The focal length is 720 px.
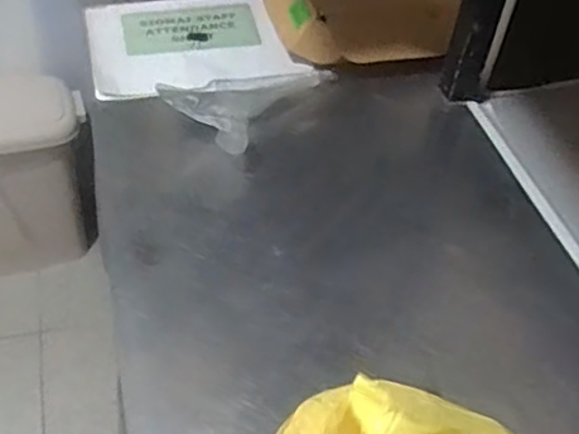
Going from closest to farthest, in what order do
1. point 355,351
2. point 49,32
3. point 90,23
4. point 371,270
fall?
1. point 355,351
2. point 371,270
3. point 90,23
4. point 49,32

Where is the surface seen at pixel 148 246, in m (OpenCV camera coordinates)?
(-0.146, 0.031, 0.736)

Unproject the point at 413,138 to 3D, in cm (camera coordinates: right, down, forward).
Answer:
(15.4, -9.9, 91.1)

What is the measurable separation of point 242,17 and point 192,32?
0.081 meters

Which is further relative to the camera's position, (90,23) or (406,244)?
(90,23)

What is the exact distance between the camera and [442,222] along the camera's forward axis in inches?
31.78

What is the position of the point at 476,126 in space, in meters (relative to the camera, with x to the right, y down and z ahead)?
(0.238, -0.116, 0.935)

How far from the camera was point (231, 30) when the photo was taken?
102.0 cm

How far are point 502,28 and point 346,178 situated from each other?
27.8cm

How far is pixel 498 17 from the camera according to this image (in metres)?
0.879

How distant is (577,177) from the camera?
91.8 cm

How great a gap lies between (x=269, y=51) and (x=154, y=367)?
515 mm

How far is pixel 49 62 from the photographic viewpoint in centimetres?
151.6

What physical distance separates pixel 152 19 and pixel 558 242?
2.040 feet

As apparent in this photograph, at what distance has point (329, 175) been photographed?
849 mm

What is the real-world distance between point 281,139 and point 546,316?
0.361m

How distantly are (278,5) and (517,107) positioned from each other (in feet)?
1.192

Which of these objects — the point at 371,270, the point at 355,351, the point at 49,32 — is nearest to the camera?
the point at 355,351

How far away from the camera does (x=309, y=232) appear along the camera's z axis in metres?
0.783

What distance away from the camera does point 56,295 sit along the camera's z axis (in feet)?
5.480

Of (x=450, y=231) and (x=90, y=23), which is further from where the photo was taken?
(x=90, y=23)

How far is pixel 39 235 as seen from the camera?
1.676 meters
